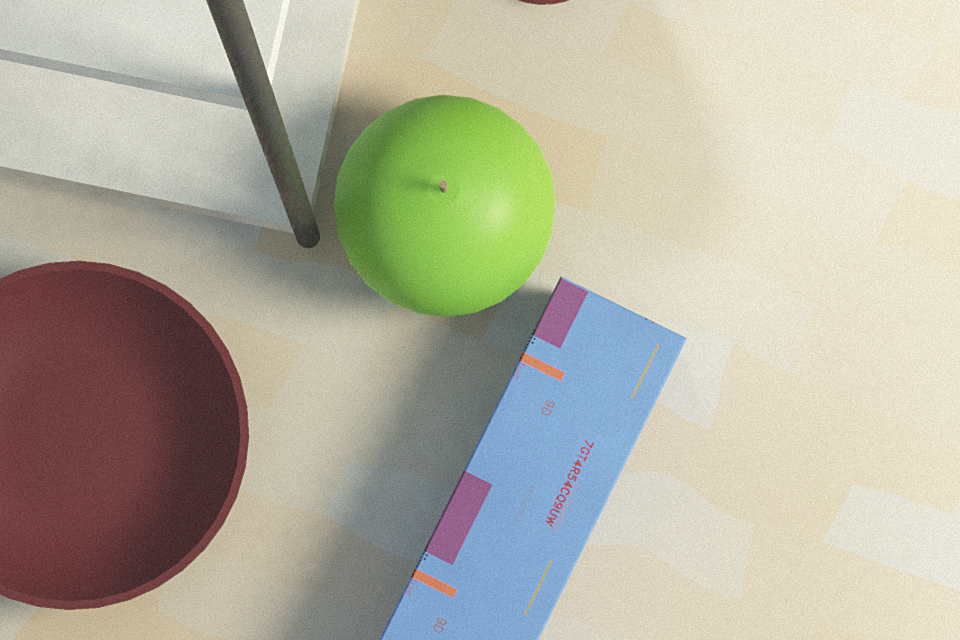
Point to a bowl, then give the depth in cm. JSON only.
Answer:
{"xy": [110, 434], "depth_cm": 116.5}

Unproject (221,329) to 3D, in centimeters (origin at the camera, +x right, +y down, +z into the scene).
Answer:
(-8.9, 0.3, 117.4)

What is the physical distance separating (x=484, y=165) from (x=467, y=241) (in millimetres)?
26

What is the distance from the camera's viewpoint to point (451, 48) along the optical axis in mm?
1186

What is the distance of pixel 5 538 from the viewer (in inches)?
45.49

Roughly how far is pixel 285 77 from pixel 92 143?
0.229 feet

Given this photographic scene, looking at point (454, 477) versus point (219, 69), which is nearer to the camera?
point (219, 69)

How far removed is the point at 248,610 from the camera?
116.2 centimetres

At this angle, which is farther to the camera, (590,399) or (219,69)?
(590,399)

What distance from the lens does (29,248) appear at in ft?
3.86

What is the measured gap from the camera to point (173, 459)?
116.4cm

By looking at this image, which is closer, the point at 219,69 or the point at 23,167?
the point at 219,69

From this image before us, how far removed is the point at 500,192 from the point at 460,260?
2.6cm

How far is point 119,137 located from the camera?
1.17 m

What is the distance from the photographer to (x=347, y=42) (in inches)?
46.25

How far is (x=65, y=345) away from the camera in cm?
116.8

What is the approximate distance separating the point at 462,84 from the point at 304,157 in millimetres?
63

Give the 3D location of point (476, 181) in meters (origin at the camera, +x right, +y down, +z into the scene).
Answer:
(-0.001, -0.045, 1.112)
